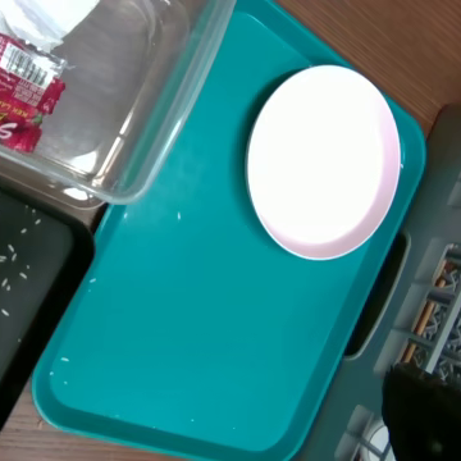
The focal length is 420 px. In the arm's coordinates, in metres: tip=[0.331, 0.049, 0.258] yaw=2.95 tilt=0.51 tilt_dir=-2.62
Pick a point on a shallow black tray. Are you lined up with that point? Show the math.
Shallow black tray: pixel (55, 245)
Spot straight below the gripper: (59, 232)
Offset right in the image ≈ -0.003 m
Offset up in the image ≈ -0.010 m
Image right, in the arm's axes = (cos(yaw), sin(yaw)) = (cos(2.95), sin(2.95)) = (-0.982, 0.190)
Image up, in the arm's axes = (-sin(yaw), cos(yaw)) = (-0.190, -0.982)
Move = offset right * image right + offset up * image up = -0.003 * (-0.982, 0.190) + (-0.010) * (-0.190, -0.982) = (0.005, 0.009) m
New position = tip + move = (0.331, 0.049) + (0.005, 0.009) = (0.336, 0.058) m
Length of the move = sqrt(0.005^2 + 0.009^2) = 0.010 m
Lined up (within 0.02 m)? 0.010 < 0.02, so yes
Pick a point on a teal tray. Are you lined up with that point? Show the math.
Teal tray: pixel (183, 372)
Spot straight below the gripper: (59, 232)
Offset right in the image ≈ 0.112 m
Offset up in the image ≈ -0.139 m
Image right, in the arm's axes = (cos(yaw), sin(yaw)) = (cos(2.95), sin(2.95)) = (-0.982, 0.190)
Image up, in the arm's axes = (-sin(yaw), cos(yaw)) = (-0.190, -0.982)
Move = offset right * image right + offset up * image up = 0.112 * (-0.982, 0.190) + (-0.139) * (-0.190, -0.982) = (-0.084, 0.158) m
New position = tip + move = (0.331, 0.049) + (-0.084, 0.158) = (0.247, 0.207) m
Length of the move = sqrt((-0.084)^2 + 0.158^2) = 0.179 m
Lined up (within 0.02 m)? 0.179 >= 0.02, so no
